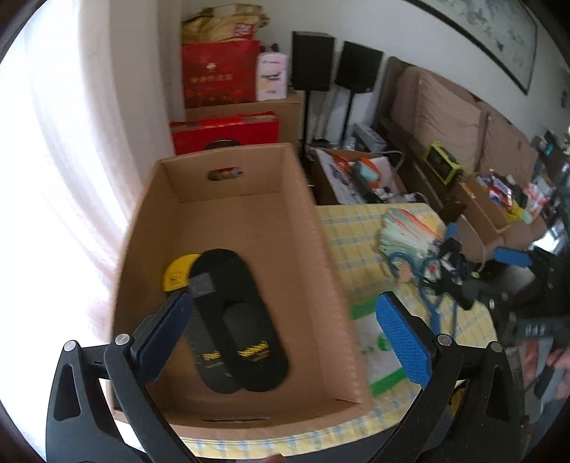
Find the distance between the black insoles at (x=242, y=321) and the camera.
~27.0 cm
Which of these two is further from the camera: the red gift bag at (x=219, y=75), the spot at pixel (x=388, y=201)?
the spot at pixel (x=388, y=201)
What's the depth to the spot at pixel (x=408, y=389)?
~21.0 cm
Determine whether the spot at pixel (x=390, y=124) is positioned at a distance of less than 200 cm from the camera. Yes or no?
yes
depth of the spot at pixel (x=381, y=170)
~83.4 cm
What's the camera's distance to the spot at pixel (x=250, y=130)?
~56.2 cm
